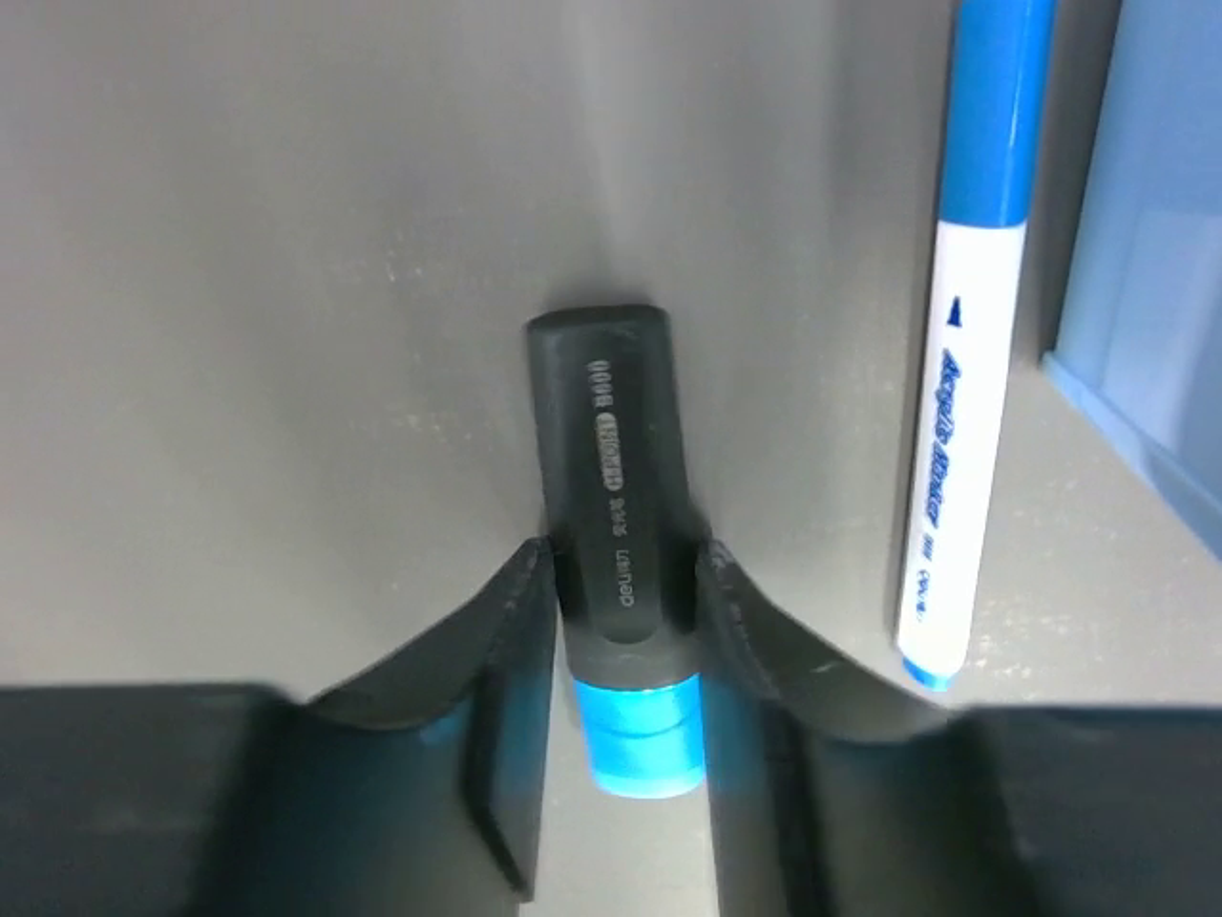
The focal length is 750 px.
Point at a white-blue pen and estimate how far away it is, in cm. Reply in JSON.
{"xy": [1003, 37], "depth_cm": 9.7}
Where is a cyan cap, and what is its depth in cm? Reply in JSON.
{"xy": [642, 734], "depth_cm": 14.3}
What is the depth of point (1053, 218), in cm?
11.5
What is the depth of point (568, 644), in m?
0.143
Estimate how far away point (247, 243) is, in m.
0.125
